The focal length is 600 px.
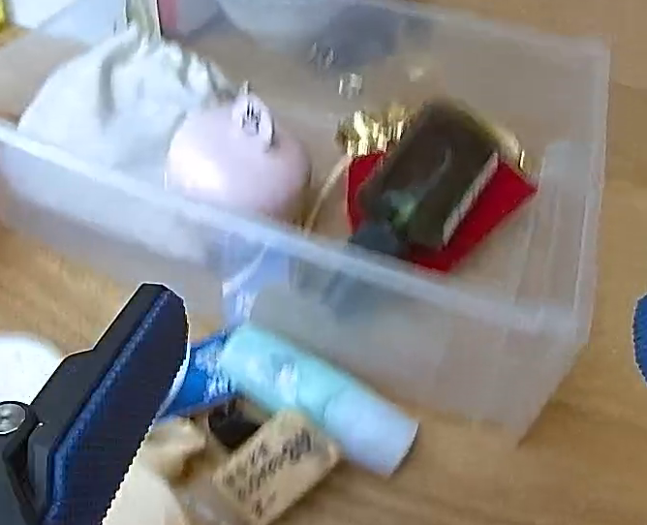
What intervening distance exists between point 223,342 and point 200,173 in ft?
0.215

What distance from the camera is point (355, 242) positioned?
23.3cm

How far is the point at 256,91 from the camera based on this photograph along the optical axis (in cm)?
34.0

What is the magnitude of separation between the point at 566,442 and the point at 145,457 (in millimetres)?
146

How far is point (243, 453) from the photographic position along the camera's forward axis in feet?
0.617

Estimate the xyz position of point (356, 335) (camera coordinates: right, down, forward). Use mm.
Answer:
(10, 23, 188)

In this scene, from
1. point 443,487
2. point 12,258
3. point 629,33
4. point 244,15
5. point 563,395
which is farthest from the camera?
point 629,33

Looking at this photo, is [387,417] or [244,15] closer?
[387,417]

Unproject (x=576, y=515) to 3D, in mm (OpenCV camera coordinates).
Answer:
(83, 93, 183)

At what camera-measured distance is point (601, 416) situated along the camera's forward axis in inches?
8.16

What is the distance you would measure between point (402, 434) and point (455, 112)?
128 millimetres

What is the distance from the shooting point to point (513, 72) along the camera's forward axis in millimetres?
260

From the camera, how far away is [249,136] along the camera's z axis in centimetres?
23.2

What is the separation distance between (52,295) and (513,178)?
0.205 meters

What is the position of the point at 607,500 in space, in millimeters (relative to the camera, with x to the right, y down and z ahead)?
(96, 90, 185)

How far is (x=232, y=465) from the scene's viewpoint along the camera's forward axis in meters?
0.187

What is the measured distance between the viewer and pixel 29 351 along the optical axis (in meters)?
0.191

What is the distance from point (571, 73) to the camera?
24.6cm

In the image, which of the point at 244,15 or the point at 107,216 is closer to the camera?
the point at 107,216

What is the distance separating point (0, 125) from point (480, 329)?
0.596 ft

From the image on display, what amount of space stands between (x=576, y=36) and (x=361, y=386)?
10.92 inches

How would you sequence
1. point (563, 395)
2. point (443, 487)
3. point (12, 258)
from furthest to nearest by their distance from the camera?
point (12, 258) → point (563, 395) → point (443, 487)

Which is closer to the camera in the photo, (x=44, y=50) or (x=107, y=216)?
(x=107, y=216)
